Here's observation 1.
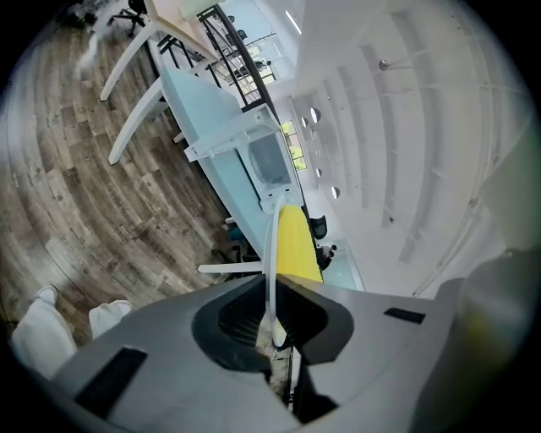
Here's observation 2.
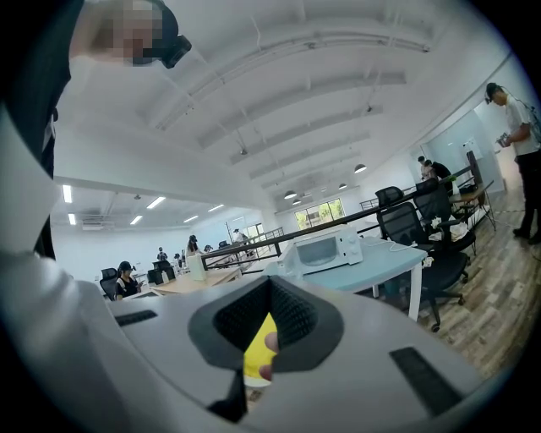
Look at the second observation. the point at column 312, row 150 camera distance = 4.752 m
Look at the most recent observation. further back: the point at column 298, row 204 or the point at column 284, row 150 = the point at column 298, row 204
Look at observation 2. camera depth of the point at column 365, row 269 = 0.616 m
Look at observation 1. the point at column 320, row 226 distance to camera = 1.354 m
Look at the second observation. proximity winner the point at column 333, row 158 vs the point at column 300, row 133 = the point at column 300, row 133
